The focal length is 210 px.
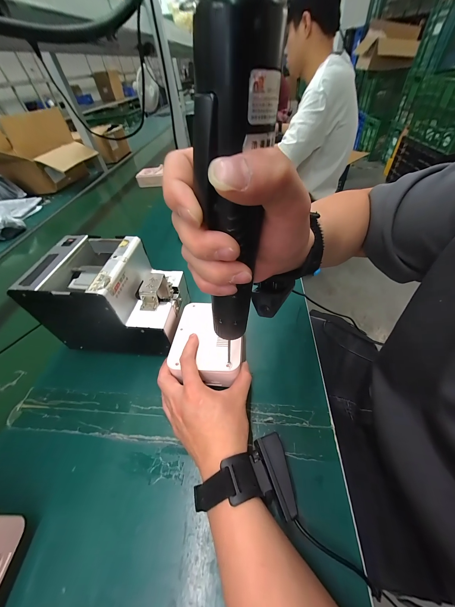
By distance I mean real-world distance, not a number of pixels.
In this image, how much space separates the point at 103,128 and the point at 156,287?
1254mm

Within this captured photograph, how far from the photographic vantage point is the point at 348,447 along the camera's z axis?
15.10 inches

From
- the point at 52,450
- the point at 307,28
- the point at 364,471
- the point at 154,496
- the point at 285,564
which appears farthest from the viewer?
the point at 307,28

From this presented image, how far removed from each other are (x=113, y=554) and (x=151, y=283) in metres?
0.297

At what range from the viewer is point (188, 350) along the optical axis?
274 mm

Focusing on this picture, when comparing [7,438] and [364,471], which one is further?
[364,471]

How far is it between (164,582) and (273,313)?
0.270m

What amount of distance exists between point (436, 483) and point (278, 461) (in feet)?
0.567

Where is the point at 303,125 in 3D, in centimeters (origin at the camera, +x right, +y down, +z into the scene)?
(27.7, -65.0, 78.2)

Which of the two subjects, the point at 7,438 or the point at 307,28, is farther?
the point at 307,28

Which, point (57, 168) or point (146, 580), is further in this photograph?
point (57, 168)

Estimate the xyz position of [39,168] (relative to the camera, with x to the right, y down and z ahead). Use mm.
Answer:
(-754, -539, 854)

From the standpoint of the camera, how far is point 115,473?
254mm

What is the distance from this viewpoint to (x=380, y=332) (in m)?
1.135

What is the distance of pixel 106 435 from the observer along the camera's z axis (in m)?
0.280

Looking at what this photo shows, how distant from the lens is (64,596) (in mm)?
196

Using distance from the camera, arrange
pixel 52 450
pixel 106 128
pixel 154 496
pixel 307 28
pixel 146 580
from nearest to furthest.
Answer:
pixel 146 580 < pixel 154 496 < pixel 52 450 < pixel 307 28 < pixel 106 128

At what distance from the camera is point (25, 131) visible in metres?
0.912

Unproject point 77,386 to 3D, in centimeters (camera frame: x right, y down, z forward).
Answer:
(-22.9, 12.7, 32.5)

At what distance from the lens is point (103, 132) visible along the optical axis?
1072mm

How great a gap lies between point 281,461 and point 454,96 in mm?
2641

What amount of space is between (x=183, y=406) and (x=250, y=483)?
0.097 m

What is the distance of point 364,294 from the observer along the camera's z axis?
1.263 meters
